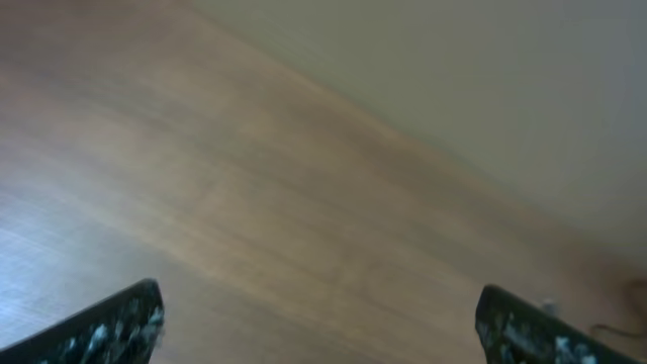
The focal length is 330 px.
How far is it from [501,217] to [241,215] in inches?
16.53

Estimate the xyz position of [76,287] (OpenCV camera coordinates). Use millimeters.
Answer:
(-186, 79, 244)

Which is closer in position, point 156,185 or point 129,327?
point 129,327

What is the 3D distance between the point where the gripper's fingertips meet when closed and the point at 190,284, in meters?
0.22

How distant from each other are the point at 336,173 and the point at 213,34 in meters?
0.28

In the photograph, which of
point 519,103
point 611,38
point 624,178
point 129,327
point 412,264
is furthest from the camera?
point 624,178

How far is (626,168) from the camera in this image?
1.781 ft

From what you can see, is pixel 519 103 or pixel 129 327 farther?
pixel 519 103

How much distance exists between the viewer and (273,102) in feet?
1.49

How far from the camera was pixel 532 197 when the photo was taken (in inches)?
23.89

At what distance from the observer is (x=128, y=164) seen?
316 millimetres

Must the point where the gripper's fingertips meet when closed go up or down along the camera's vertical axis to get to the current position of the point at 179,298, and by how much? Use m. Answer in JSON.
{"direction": "down", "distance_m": 0.062}

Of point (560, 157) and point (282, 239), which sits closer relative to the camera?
point (282, 239)

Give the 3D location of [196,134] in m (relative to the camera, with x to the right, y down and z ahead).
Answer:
(-0.143, -0.054, 0.368)

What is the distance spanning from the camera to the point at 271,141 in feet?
1.35

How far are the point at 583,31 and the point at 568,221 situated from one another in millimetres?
351

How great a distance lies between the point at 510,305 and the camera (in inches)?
3.16

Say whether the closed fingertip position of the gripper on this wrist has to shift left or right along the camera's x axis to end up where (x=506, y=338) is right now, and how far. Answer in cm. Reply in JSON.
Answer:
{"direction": "right", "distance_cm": 4.6}

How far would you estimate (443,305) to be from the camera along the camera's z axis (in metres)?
0.38

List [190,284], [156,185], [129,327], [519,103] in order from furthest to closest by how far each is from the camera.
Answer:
[519,103], [156,185], [190,284], [129,327]

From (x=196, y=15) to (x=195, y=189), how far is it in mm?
313

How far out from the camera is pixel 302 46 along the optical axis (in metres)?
0.53

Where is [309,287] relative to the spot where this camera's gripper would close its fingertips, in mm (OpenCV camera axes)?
(-13, 69, 227)

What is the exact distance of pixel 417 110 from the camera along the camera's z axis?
1.845 ft

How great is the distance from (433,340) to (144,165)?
0.35 metres

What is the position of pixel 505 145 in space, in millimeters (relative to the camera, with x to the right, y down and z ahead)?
(316, -66, 566)

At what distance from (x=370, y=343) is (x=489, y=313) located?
0.841 ft
